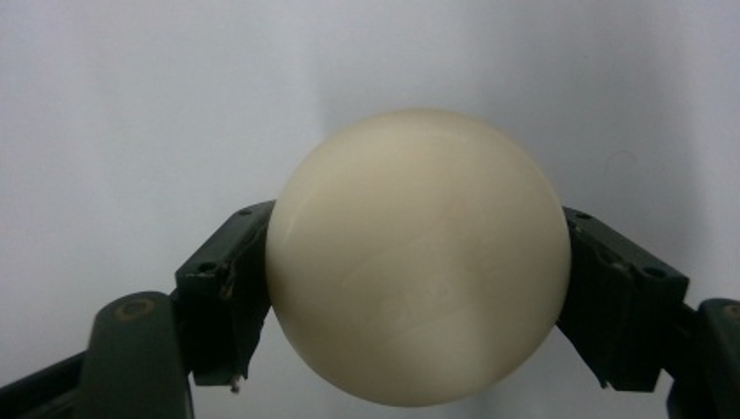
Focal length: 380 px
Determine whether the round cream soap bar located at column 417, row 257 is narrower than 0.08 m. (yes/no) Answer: yes
